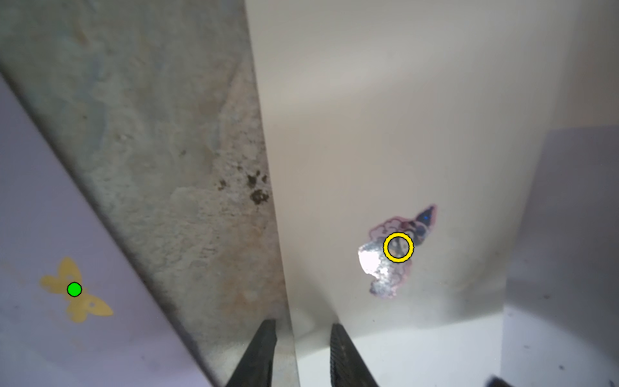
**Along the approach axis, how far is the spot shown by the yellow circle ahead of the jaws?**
0.9 cm along the approach axis.

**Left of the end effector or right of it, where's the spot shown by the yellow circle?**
I'm going with right.

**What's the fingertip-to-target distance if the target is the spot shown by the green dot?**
That's about 8.8 cm.

